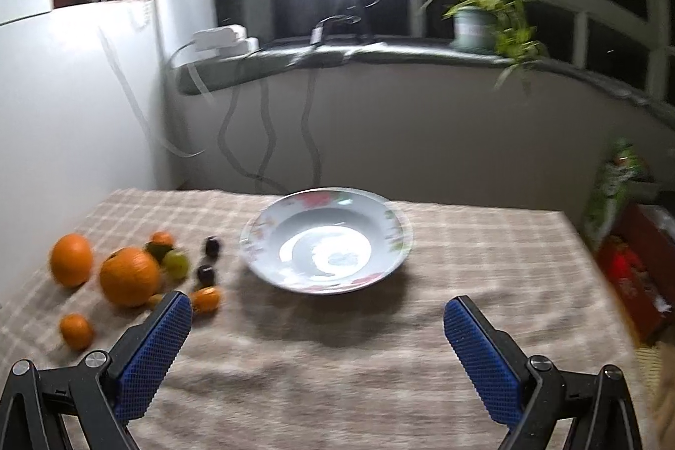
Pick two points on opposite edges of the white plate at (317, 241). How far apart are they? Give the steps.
Physical span ≈ 18.4 cm
Edges: (240, 250), (411, 233)
Span in the image = √((411 − 240)² + (250 − 233)²) = 172 px
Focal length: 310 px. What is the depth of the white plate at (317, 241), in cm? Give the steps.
Distance = focal length × physical span / span in the image = 310 × 18.4 / 172 = 33.2 cm
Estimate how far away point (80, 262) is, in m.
0.306
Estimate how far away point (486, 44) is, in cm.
54.6
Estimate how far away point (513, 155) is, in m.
0.630
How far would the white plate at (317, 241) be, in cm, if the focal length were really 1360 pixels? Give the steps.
Distance = focal length × physical span / span in the image = 1360 × 18.4 / 172 = 145.5 cm
